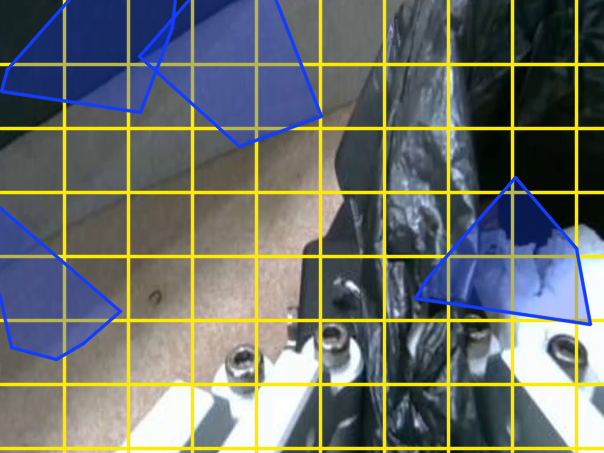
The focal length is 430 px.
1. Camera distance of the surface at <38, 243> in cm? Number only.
54.9
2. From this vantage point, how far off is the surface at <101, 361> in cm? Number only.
46.8
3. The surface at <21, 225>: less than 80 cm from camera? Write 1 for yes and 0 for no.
1
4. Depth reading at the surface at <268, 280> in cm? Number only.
49.0
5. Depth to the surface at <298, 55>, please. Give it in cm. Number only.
53.5
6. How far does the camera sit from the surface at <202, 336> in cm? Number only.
46.8
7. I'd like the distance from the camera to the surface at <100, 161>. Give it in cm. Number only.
51.6
